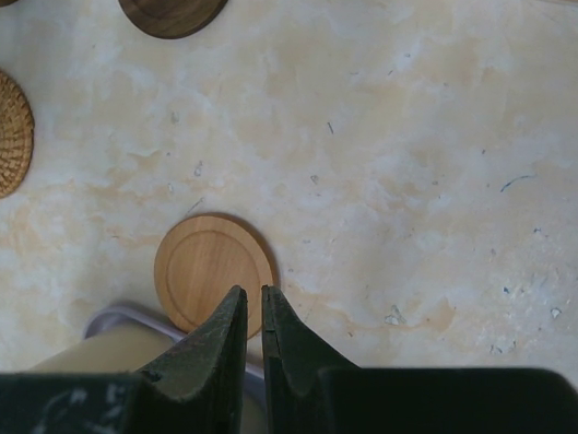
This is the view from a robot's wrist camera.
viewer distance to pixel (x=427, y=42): 0.235 m
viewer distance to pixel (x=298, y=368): 0.075 m
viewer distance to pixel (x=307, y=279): 0.268 m
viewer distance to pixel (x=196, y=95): 0.277 m
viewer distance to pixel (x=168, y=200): 0.291 m
